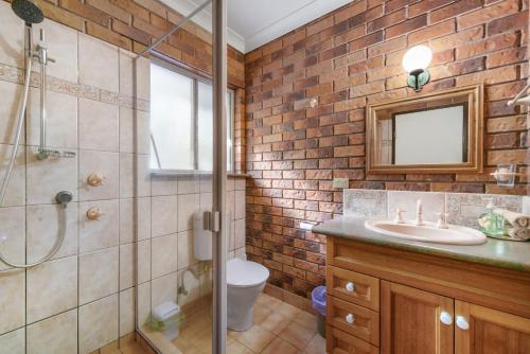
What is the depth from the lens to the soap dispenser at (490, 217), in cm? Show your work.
Opposite edges: (486, 204), (505, 237)
Real size parallel to the image plane: about 19.5 cm
Size in pixels = sqrt((505 - 486)^2 + (237 - 204)^2) = 38 px
Focal length: about 220 px
Distance = focal length * real size / size in pixels = 220 * 19.5 / 38 = 112.9 cm
